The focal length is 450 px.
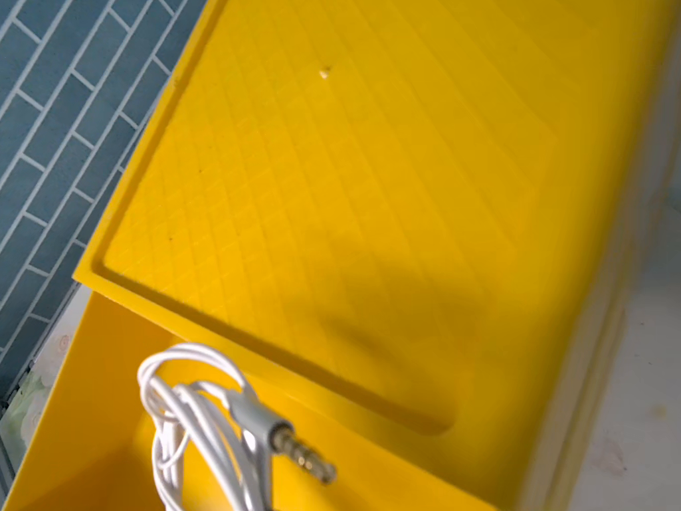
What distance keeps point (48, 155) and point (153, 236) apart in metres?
0.52

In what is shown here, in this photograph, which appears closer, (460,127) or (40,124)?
(460,127)

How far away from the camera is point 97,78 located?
58.1 centimetres

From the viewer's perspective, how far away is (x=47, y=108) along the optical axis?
540 mm

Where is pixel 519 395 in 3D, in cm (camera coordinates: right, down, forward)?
(3.5, 2.7, 10.0)

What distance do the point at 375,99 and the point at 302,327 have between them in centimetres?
7.1

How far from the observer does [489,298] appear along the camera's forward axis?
11.0 cm

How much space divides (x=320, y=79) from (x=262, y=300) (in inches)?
3.04

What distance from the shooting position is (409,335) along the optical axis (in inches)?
4.47

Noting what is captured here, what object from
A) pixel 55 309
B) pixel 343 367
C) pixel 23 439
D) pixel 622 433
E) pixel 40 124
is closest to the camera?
pixel 343 367

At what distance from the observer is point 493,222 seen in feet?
0.38

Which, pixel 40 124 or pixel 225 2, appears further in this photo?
pixel 40 124

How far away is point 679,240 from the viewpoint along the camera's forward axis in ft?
1.04

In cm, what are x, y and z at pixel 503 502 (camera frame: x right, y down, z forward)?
(3.1, 4.5, 9.4)

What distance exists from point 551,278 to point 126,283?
143 mm

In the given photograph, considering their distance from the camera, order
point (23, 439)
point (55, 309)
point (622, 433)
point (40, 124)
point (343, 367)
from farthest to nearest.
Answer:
point (55, 309) → point (40, 124) → point (23, 439) → point (622, 433) → point (343, 367)

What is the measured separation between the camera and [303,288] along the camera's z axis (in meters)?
0.13

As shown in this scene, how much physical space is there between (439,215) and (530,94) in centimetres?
3.5

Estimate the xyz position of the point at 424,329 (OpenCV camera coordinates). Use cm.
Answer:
(1.9, 1.7, 11.3)

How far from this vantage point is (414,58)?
0.488ft

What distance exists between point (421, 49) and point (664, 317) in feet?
0.78

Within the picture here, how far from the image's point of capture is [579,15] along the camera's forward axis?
130 millimetres
